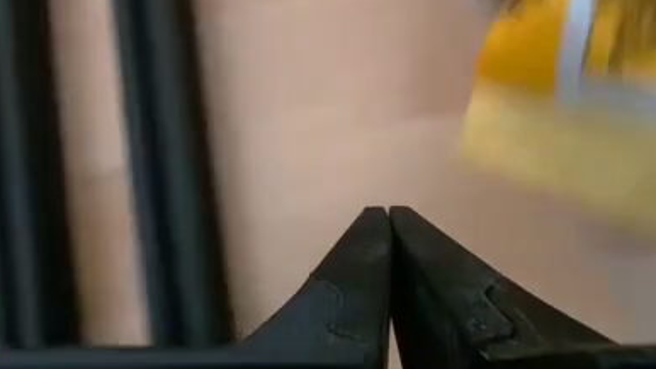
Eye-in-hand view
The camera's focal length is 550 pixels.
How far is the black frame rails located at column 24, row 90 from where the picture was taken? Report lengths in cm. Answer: 17.8
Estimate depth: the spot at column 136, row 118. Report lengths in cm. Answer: 16.9
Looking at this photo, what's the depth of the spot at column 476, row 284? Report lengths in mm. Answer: 73
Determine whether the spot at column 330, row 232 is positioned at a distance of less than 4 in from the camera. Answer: no
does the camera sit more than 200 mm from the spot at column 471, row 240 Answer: no
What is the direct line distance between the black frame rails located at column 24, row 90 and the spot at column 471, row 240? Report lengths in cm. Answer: 14.9
